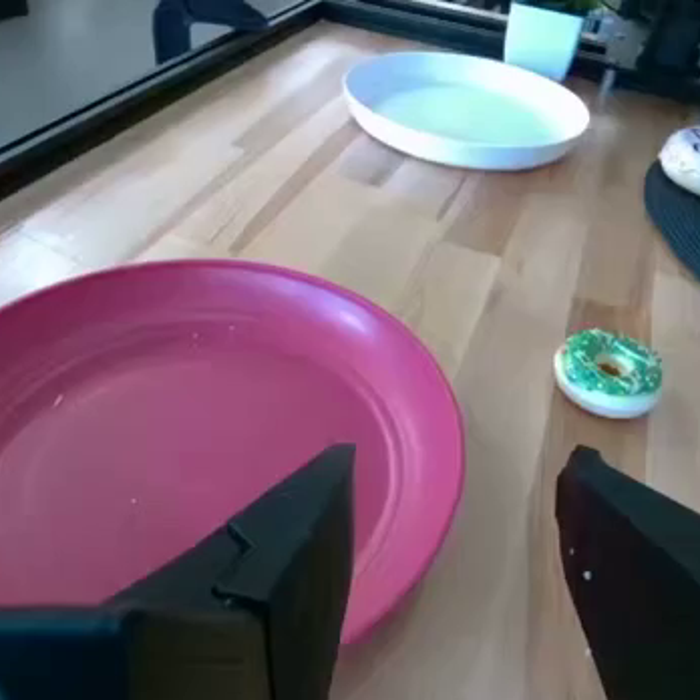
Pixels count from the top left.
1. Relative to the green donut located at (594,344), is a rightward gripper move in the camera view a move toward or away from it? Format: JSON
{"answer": "toward"}
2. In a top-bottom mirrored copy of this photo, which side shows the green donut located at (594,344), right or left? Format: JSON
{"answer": "right"}
